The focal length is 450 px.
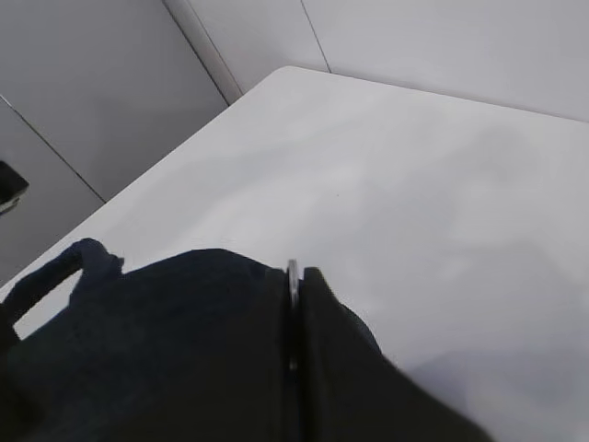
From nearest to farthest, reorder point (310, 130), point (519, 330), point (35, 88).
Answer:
point (519, 330) → point (310, 130) → point (35, 88)

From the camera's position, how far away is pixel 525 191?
39.6 cm

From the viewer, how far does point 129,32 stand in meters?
1.004

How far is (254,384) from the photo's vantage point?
0.070m

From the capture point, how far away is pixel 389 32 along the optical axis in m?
0.540

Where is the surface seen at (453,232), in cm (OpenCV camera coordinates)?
(14.0, 2.5, 40.4)

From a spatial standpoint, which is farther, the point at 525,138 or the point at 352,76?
the point at 352,76

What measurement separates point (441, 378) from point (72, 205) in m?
0.987

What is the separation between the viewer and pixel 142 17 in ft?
3.306

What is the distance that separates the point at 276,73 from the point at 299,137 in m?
0.245

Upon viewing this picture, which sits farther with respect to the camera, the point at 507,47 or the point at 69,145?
the point at 69,145

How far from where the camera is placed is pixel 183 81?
111.7 centimetres

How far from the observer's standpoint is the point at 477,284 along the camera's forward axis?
1.192ft

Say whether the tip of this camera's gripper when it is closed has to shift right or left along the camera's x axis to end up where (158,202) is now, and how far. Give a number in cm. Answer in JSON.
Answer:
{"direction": "left", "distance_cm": 20.3}

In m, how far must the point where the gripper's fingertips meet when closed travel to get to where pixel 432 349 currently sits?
0.255

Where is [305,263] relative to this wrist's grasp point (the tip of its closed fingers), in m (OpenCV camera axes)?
(0.010, 0.034, 0.329)

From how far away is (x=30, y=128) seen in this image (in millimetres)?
963

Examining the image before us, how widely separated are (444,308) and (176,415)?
0.332 m

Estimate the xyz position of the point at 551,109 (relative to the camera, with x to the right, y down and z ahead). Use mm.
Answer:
(246, -91, 439)

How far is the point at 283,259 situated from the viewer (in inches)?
18.44

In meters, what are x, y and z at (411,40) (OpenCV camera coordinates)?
(0.132, -0.187, 0.521)

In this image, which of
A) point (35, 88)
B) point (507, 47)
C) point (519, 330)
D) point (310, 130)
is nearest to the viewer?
point (519, 330)

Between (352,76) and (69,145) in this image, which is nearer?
(352,76)

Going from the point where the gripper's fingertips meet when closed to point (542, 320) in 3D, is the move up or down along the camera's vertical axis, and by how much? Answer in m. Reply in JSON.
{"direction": "down", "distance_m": 0.057}

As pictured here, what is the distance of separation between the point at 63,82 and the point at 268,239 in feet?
2.369

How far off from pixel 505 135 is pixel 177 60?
0.852m

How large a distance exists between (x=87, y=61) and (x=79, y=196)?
312mm
